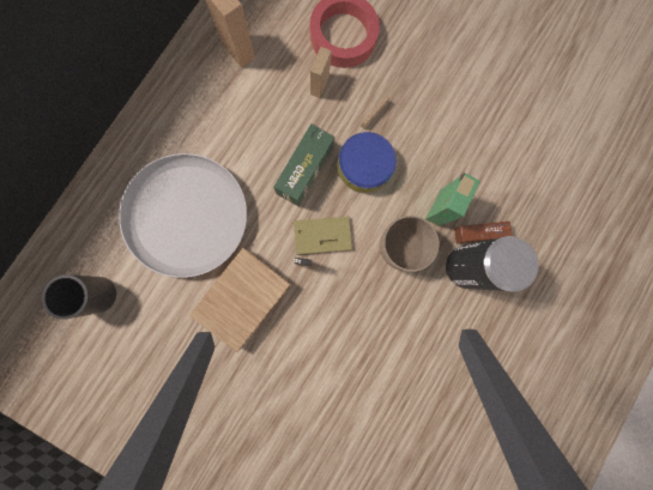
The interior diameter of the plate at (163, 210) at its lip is 17.7 cm.
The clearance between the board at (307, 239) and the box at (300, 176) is 2.2 cm.
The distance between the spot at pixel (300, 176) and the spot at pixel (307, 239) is 9.1 cm.
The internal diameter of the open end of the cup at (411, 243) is 7.2 cm.
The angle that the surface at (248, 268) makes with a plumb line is 90°.
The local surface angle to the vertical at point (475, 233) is 89°.
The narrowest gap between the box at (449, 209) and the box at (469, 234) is 2.3 cm.
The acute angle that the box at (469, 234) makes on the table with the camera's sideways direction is 6°.
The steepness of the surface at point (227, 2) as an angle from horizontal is 0°.
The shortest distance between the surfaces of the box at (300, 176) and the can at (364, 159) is 1.4 cm.
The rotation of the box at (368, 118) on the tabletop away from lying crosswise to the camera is 49°.
